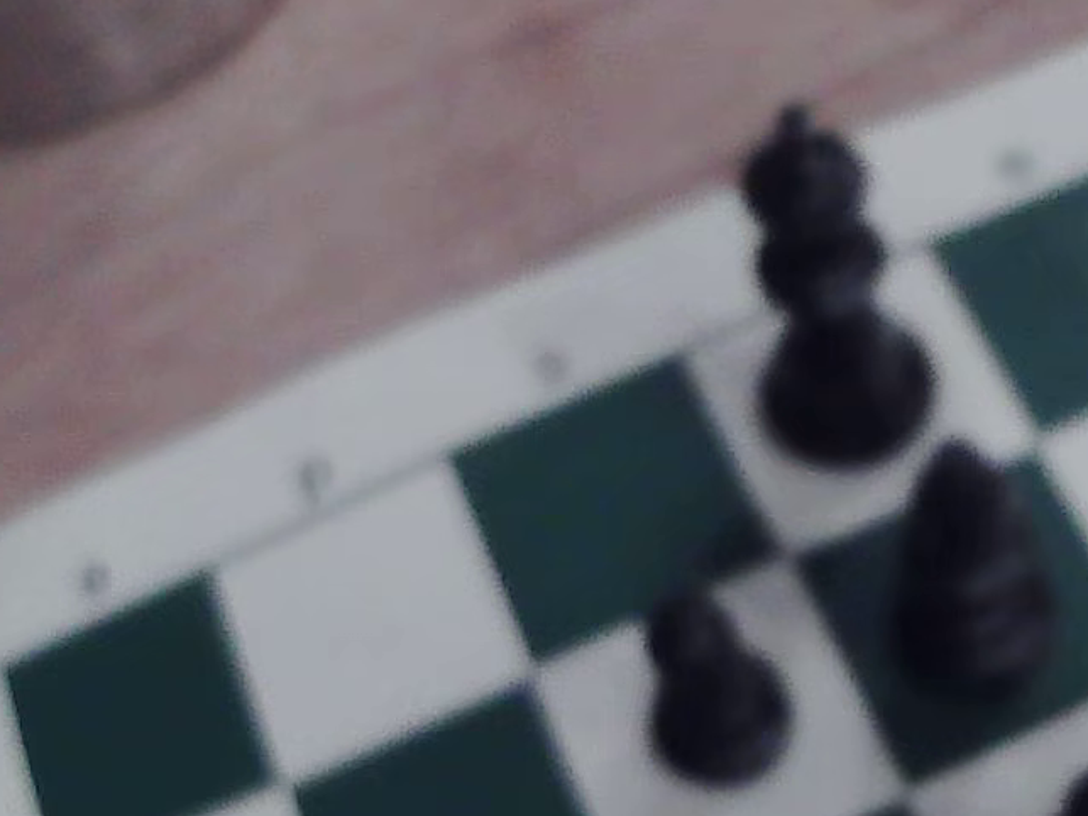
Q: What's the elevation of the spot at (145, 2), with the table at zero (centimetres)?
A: 2.1 centimeters
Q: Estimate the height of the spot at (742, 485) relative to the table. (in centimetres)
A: 0.0 centimeters
